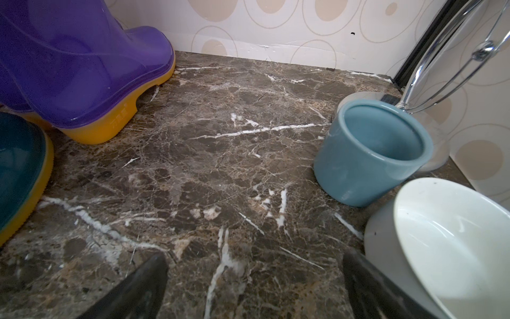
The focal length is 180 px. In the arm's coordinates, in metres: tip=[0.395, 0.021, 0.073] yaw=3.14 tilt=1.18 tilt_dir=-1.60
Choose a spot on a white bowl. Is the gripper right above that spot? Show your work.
White bowl: at (438, 234)
Where the gripper would land: (248, 281)
Error right in the image ≈ 0.173 m
Error up in the image ≈ 0.035 m
Image right, in the arm's axes = (cos(yaw), sin(yaw)) = (cos(3.14), sin(3.14)) = (-1.000, 0.002)
Image up, in the arm's axes = (-sin(yaw), cos(yaw)) = (-0.002, -1.000)
Move = error right × image right + error up × image up = 0.173 × (-1.000, 0.002) + 0.035 × (-0.002, -1.000) = (-0.173, -0.035) m
Goal = tip + move = (0.395, 0.021) + (-0.173, -0.035) = (0.222, -0.014) m
Distance to move = √((-0.173)² + (-0.035)²) = 0.177 m
Lined up (within 0.02 m)? 0.177 ≥ 0.02, so no
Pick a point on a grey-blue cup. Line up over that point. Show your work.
Grey-blue cup: at (379, 141)
Where the gripper would land: (248, 281)
Error right in the image ≈ 0.131 m
Error up in the image ≈ 0.110 m
Image right, in the arm's axes = (cos(yaw), sin(yaw)) = (cos(3.14), sin(3.14)) = (-1.000, 0.002)
Image up, in the arm's axes = (-sin(yaw), cos(yaw)) = (-0.002, -1.000)
Move = error right × image right + error up × image up = 0.131 × (-1.000, 0.002) + 0.110 × (-0.002, -1.000) = (-0.131, -0.110) m
Goal = tip + move = (0.395, 0.021) + (-0.131, -0.110) = (0.264, -0.089) m
Distance to move = √((-0.131)² + (-0.110)²) = 0.171 m
Lined up already (within 0.02 m)? 0.171 ≥ 0.02, so no
